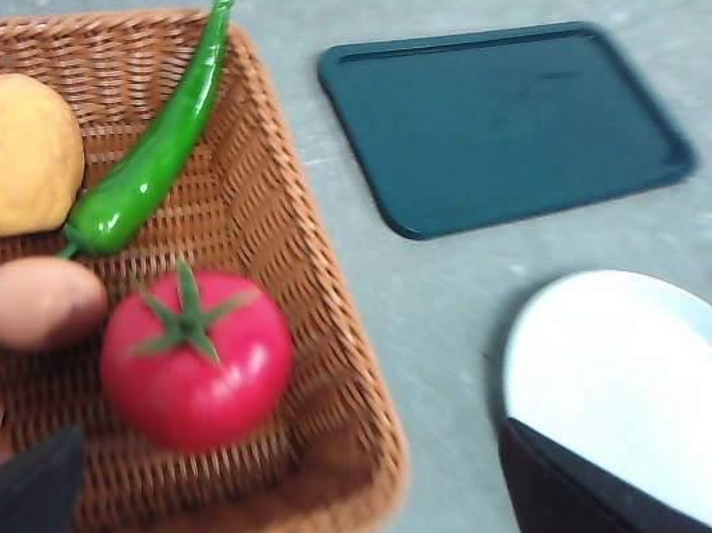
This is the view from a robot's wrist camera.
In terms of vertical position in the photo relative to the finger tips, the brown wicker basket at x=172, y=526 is further down.
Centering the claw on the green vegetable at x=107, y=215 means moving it 4 in to the left and 0 in up.
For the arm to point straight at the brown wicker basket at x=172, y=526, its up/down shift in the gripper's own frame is 5 in down.
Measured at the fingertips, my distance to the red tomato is 5 in.
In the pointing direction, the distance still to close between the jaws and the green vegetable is 8 in.
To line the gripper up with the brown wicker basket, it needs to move 2 in to the left.
